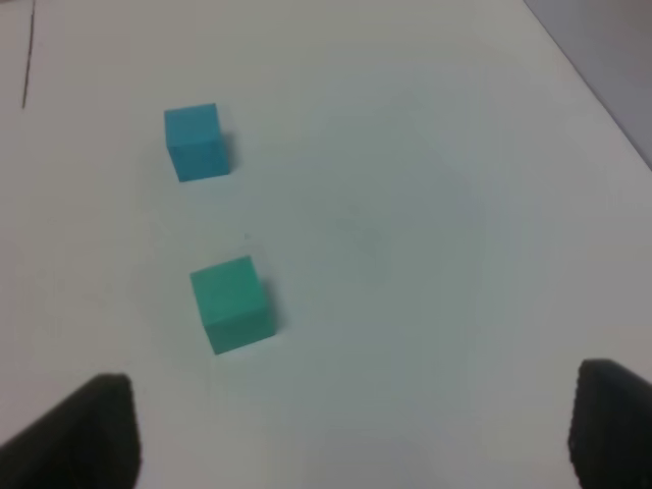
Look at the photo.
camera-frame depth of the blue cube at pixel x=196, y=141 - 17.0 inches
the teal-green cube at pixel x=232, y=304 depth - 13.7 inches
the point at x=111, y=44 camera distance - 22.4 inches
